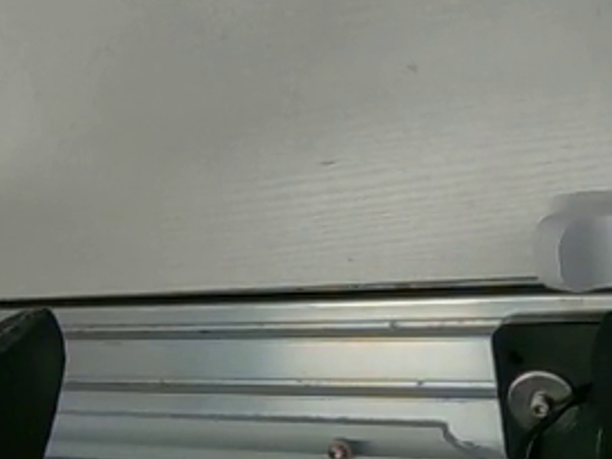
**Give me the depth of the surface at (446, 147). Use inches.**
14.5

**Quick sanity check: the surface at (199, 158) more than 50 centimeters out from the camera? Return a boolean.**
false

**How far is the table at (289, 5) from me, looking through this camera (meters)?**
0.378

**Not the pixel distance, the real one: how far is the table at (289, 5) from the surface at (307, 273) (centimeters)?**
12.1

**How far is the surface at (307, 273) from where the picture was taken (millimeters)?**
411

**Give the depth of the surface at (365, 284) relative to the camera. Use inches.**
15.8

